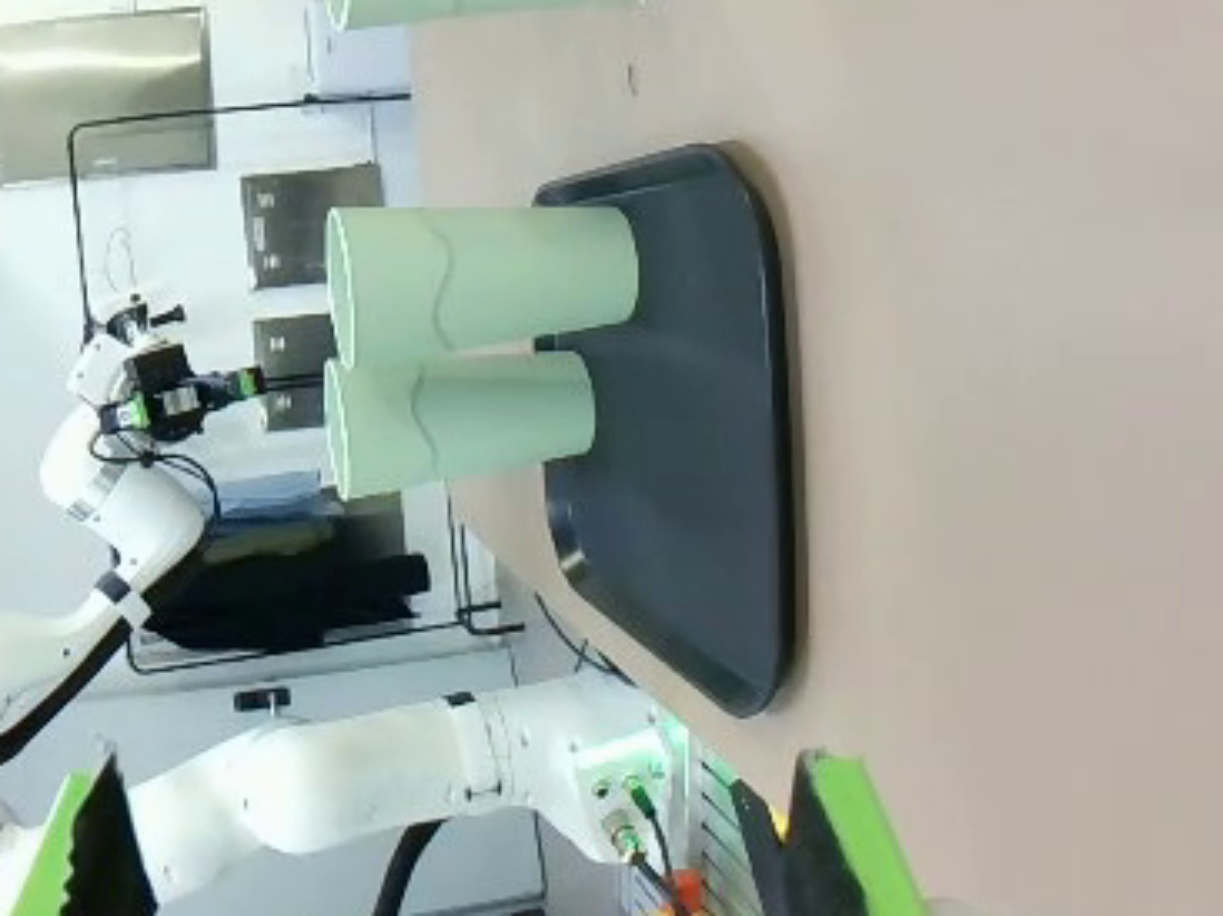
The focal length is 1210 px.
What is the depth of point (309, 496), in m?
4.287
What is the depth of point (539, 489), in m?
0.895
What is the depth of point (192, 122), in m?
4.256
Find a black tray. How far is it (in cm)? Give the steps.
Position in the image: (673, 519)
Opposite edges: (659, 156), (675, 671)
Size in the image = sqrt((675 - 659)^2 + (671 - 156)^2) = 515 px
True size ≈ 26.4 cm
Distance from the camera = focal length * true size / size in the image = 1210 * 26.4 / 515 = 62.0 cm
